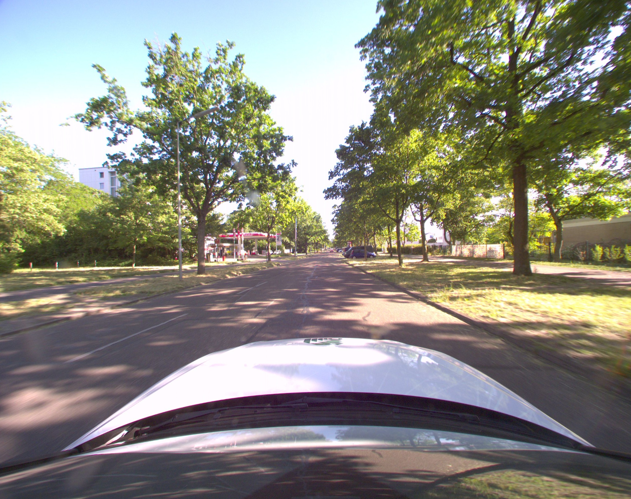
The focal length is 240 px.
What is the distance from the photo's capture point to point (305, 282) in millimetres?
11189

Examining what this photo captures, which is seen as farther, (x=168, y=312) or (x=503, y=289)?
(x=503, y=289)

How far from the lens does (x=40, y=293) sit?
10188mm

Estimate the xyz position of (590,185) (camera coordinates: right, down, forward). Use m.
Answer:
(18.65, -4.25, 16.26)

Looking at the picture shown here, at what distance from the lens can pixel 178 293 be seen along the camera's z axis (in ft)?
34.4

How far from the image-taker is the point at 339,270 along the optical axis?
1756cm

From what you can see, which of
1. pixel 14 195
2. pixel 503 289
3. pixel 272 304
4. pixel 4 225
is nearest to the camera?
pixel 272 304

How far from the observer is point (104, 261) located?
107ft

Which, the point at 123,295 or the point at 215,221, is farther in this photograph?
the point at 215,221

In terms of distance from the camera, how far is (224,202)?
58.1 ft

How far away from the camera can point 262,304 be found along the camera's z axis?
22.3 feet

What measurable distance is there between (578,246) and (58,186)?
61828mm

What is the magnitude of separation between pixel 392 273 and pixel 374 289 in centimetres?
468

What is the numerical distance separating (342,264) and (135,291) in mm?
18330

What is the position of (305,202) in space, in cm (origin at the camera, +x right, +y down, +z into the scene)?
(-289, -914, 4794)

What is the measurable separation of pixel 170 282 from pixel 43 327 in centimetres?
598

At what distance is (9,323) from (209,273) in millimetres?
10988

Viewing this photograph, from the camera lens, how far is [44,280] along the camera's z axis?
525 inches

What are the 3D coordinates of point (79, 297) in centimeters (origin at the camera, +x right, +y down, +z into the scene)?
(-940, 190, 923)

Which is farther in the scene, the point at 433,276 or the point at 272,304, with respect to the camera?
the point at 433,276

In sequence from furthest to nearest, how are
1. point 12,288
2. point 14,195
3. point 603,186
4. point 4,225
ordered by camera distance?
point 14,195 > point 4,225 > point 603,186 > point 12,288

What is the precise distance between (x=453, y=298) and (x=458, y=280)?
3562mm

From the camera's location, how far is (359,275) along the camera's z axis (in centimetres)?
1380
